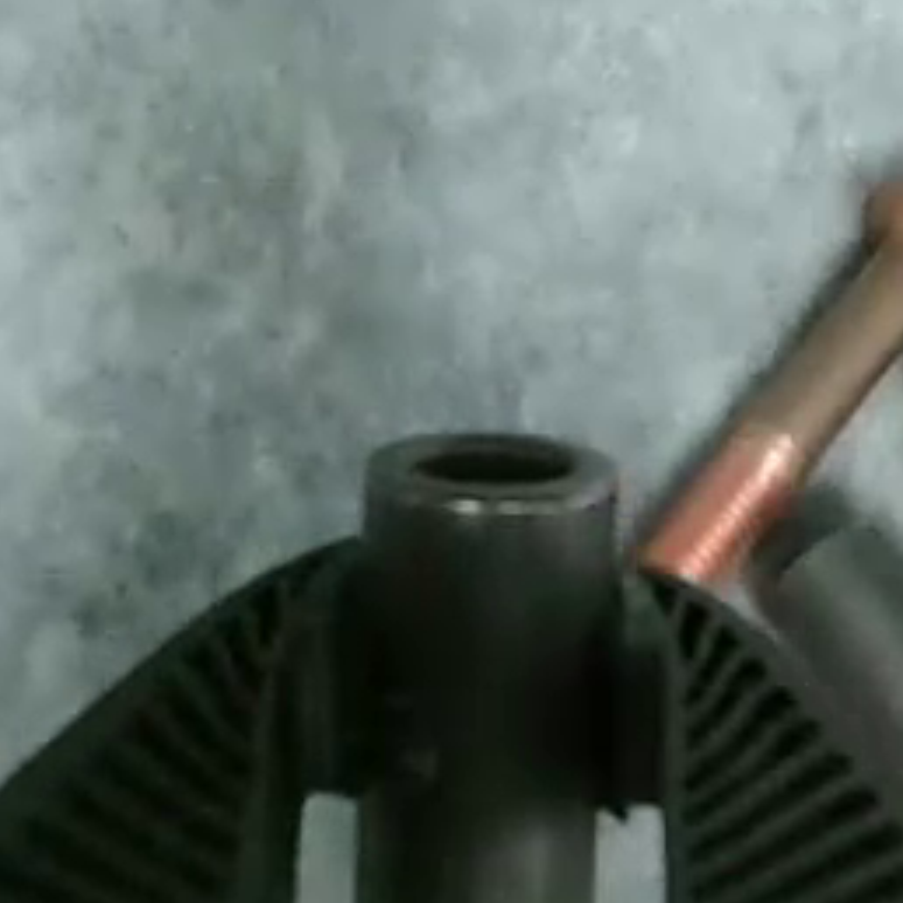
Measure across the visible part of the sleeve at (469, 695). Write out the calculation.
Actual size ≈ 2.2 cm
Endpoints: (332, 711), (628, 678)
Apparent size = sqrt((628 - 332)^2 + (711 - 678)^2) = 298 px
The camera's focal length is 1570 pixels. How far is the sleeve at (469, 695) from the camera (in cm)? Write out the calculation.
Distance = focal length * actual size / apparent size = 1570 * 2.2 / 298 = 11.6 cm
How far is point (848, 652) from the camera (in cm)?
16.3
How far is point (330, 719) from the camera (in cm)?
11.2
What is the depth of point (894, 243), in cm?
19.1
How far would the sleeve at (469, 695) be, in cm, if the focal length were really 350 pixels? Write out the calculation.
Distance = focal length * actual size / apparent size = 350 * 2.2 / 298 = 2.6 cm
